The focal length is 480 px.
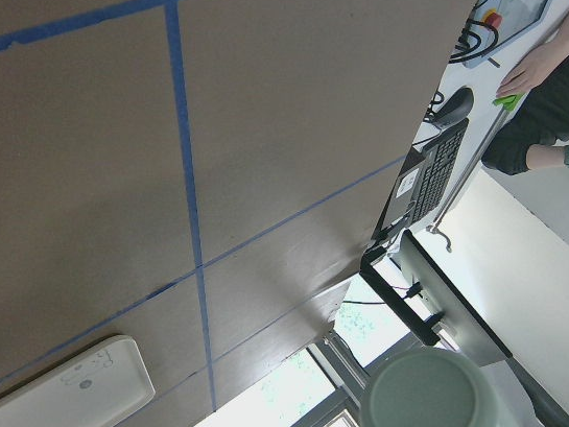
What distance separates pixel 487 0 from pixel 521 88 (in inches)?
18.88

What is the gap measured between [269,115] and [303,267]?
17.42 inches

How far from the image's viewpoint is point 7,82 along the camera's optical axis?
1.006 ft

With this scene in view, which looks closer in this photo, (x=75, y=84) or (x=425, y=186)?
(x=75, y=84)

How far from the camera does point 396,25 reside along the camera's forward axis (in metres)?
0.52

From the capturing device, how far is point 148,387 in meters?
0.84

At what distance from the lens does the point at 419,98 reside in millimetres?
678

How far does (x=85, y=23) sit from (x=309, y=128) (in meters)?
0.30

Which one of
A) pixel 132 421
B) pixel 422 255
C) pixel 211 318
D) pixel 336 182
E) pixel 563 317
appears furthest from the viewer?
pixel 563 317

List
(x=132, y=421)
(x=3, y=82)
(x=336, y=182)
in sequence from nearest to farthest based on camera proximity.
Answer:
(x=3, y=82)
(x=336, y=182)
(x=132, y=421)

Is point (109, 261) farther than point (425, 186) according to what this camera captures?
No

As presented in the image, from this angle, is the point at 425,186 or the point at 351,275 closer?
the point at 351,275

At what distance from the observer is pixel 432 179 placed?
1.28 metres

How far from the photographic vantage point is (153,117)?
15.81 inches

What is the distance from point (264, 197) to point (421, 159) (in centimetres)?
49.7

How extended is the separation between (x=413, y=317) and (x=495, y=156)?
1.931 feet

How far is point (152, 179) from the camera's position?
1.501ft

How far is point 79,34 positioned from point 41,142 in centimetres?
8.8

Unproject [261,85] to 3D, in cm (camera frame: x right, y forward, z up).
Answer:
(-2.1, 45.3, 12.1)

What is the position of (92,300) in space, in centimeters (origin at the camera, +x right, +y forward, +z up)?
(-21.3, 54.6, -9.6)

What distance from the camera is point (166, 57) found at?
0.37 meters

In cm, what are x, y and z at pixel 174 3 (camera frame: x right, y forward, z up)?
(-7.6, 33.7, 14.7)

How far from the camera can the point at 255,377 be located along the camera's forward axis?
1273mm
